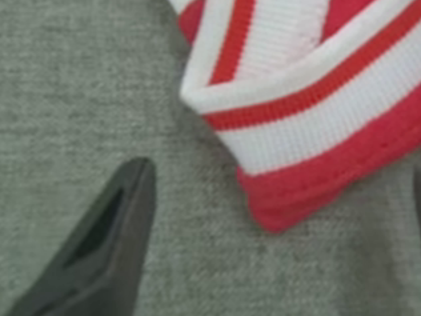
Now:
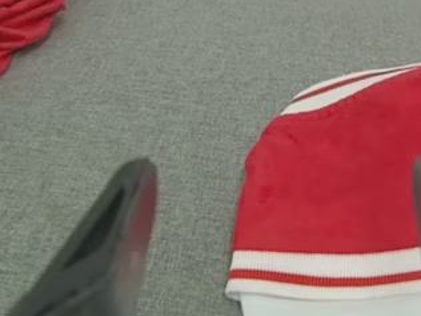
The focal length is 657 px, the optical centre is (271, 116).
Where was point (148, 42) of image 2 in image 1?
out of view
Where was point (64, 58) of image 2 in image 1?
out of view
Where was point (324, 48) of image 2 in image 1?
out of view
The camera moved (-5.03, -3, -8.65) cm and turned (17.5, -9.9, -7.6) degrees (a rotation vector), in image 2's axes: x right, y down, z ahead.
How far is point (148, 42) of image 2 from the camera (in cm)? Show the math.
Same point in image 1: out of view, so can't triangulate
Depth by eye: about 31.7 cm
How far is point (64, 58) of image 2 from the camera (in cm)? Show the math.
Same point in image 1: out of view, so can't triangulate
Depth by eye: about 29.7 cm
